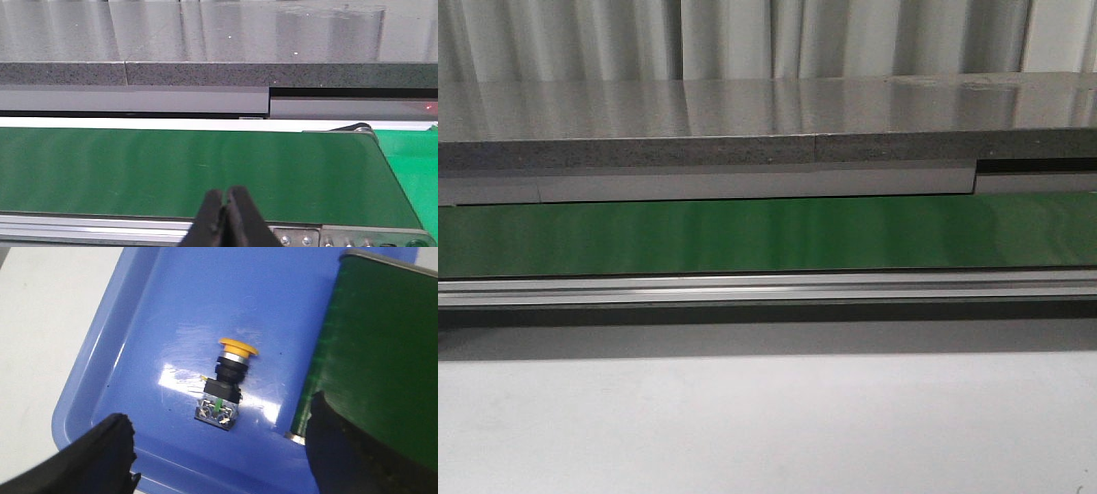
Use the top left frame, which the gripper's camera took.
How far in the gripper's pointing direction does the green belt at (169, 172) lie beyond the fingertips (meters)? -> 0.222
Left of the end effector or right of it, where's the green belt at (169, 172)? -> left
